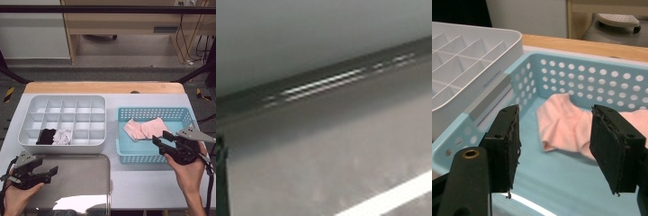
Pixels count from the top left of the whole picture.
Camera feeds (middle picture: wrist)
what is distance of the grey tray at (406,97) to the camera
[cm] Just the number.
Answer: 17.3
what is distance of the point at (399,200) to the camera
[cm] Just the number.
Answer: 14.7
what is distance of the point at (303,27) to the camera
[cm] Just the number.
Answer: 14.4
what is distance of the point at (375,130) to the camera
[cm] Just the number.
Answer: 16.2
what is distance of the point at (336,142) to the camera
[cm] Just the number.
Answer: 15.7
